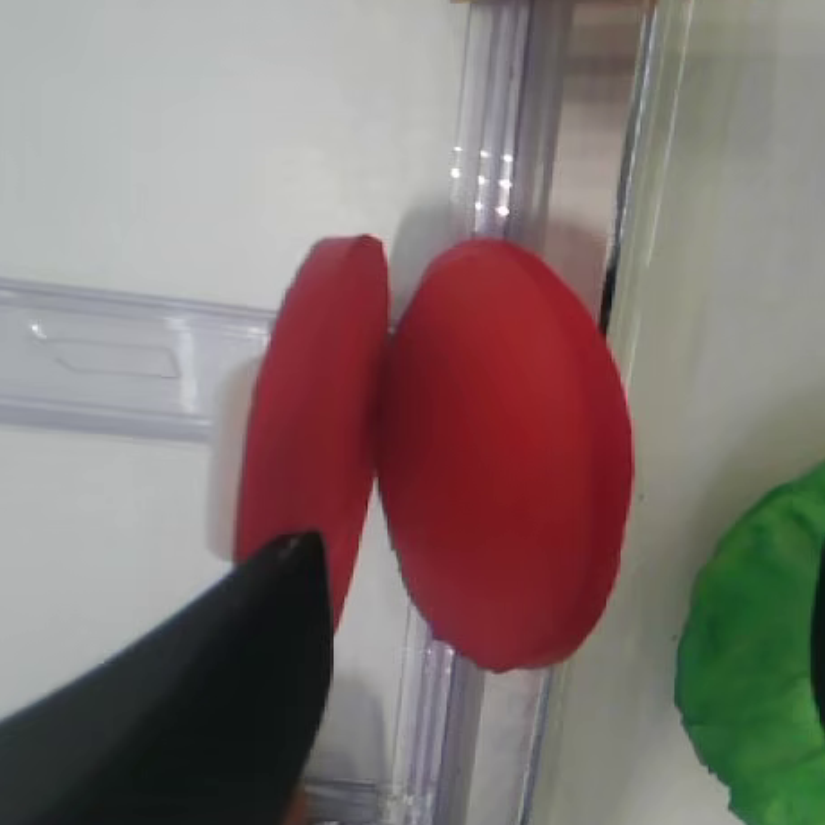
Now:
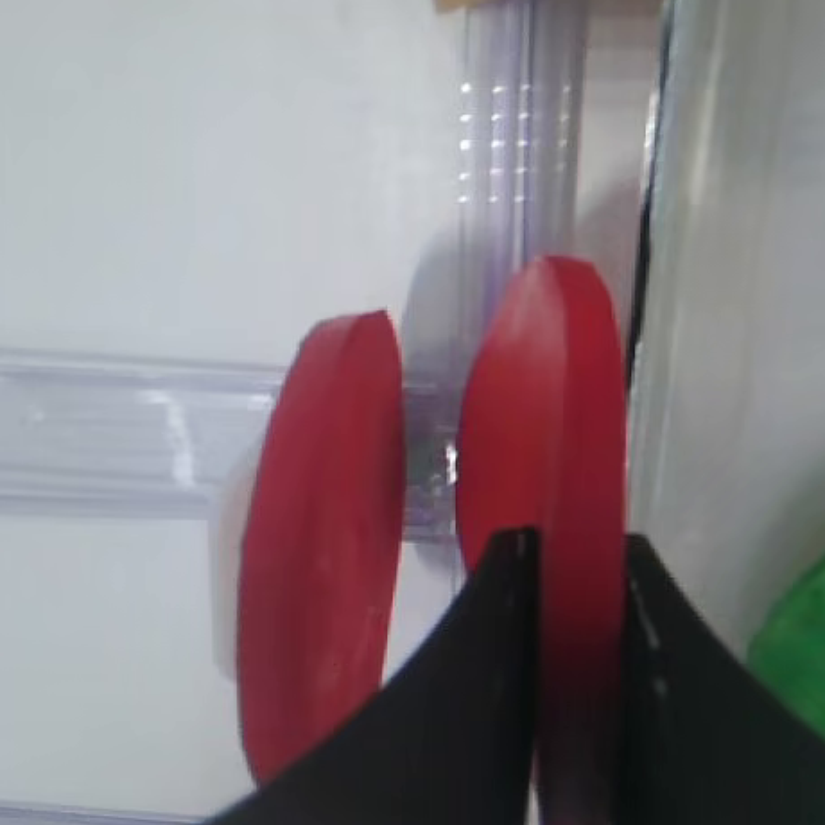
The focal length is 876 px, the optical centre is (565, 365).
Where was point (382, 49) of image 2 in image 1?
[394, 35]
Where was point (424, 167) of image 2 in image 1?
[423, 142]
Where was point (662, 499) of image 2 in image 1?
hidden
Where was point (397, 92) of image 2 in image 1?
[404, 74]
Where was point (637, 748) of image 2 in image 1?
on the gripper
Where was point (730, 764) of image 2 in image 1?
on the gripper
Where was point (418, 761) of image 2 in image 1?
on the gripper
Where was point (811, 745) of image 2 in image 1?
on the gripper
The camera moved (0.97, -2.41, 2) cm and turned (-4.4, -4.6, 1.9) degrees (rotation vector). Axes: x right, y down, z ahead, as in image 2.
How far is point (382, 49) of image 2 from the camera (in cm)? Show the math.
Match in image 1: (394, 35)
Lens distortion: small
Without the rotation = (394, 35) rotated by (4.4, 4.6, -1.9) degrees = (450, -34)
Parallax in y = -34 - 49 = -83 px
Pixels from centre = -34 - 365 = -399 px
Depth = (focal length · move down - pixels from centre · move ahead) / parallax = (876 · (-2.41) - (-399) · 2) / (-83) = (-2111.16 - (-798)) / (-83) = -1313.16 / (-83) = 15.8 cm
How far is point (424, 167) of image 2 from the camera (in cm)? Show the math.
Match in image 1: (423, 142)
Lens distortion: small
Without the rotation = (423, 142) rotated by (4.4, 4.6, -1.9) degrees = (484, 75)
Parallax in y = 75 - 167 = -92 px
Pixels from centre = 75 - 365 = -290 px
Depth = (focal length · move down - pixels from centre · move ahead) / parallax = (876 · (-2.41) - (-290) · 2) / (-92) = (-2111.16 - (-580)) / (-92) = -1531.16 / (-92) = 16.6 cm
